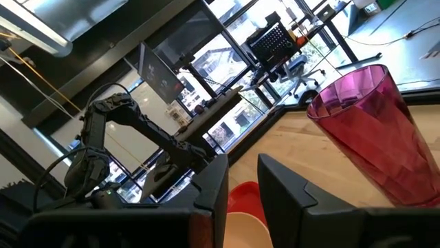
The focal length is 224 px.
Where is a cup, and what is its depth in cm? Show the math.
Position in the image: (372, 131)
Edge pixels: (358, 169), (412, 117)
Size in the image = √((412 - 358)² + (169 - 117)²) = 75 px
Actual size ≈ 7.5 cm
Depth = focal length × actual size / size in the image = 224 × 7.5 / 75 = 22.4 cm
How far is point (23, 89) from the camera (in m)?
2.871
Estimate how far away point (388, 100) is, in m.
0.206
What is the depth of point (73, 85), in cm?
302.9
